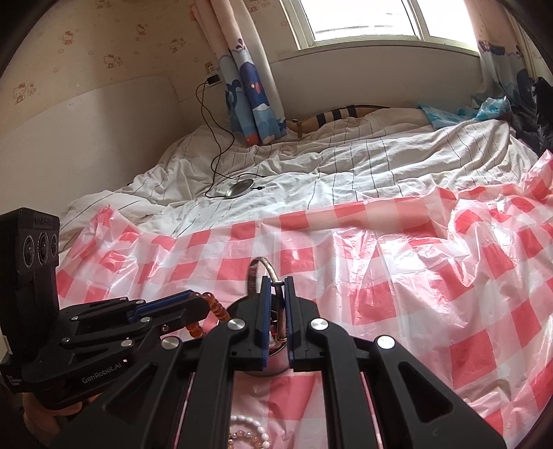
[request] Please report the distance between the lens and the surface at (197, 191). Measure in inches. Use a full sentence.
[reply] From where the picture was taken, the surface at (197, 191) is about 30.2 in away.
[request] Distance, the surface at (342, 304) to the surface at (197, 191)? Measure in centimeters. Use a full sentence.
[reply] The distance separating the surface at (342, 304) and the surface at (197, 191) is roughly 69.8 cm.
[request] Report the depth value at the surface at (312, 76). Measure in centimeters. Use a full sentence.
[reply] Seen from the camera, the surface at (312, 76) lies at a depth of 79.0 cm.
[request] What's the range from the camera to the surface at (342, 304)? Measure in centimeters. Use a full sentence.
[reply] From the lens, the surface at (342, 304) is about 24.1 cm away.
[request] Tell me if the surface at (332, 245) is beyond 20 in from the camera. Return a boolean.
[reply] false
